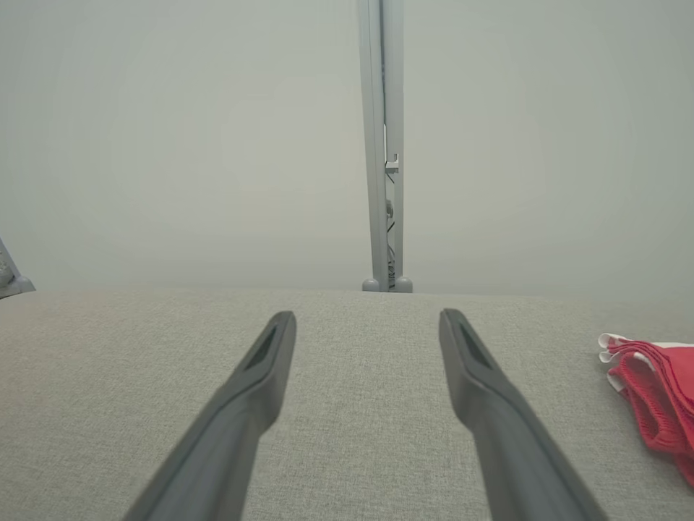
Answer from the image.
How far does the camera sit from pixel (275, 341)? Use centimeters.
9.0 centimeters.
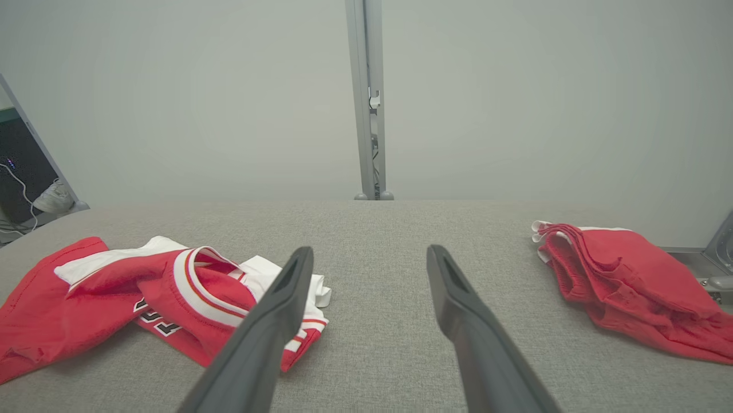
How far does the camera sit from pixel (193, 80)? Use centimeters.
68.2 centimeters.
